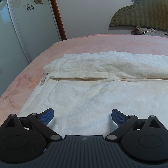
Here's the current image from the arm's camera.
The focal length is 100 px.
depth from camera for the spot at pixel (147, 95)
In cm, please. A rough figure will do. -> 17 centimetres
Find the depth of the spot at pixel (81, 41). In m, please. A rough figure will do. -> 0.56 metres
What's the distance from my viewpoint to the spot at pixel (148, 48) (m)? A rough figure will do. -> 0.36 metres
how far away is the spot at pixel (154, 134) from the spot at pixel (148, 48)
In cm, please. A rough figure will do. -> 45 centimetres
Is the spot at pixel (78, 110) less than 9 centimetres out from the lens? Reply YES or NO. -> NO
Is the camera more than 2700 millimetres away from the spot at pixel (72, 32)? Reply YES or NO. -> NO
